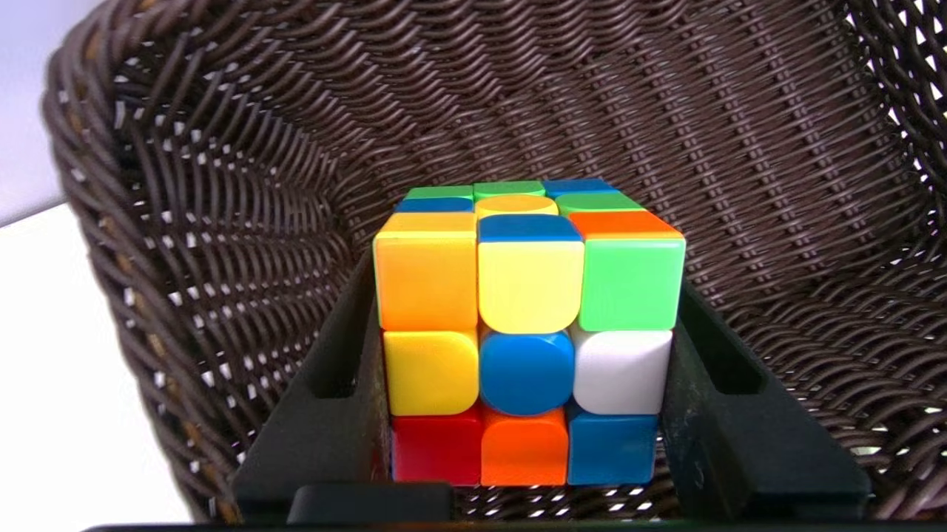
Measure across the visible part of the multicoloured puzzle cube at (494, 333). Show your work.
True size ≈ 6.0 cm
Edge pixels: (383, 335), (671, 330)
Apparent size = sqrt((671 - 383)^2 + (335 - 330)^2) = 288 px
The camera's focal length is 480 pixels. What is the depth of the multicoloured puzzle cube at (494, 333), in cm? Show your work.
Depth = focal length * true size / apparent size = 480 * 6.0 / 288 = 10.0 cm
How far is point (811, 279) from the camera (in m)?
0.198
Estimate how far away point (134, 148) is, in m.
0.119
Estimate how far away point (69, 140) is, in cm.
10.9
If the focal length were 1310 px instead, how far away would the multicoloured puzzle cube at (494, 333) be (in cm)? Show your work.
Depth = focal length * true size / apparent size = 1310 * 6.0 / 288 = 27.3 cm
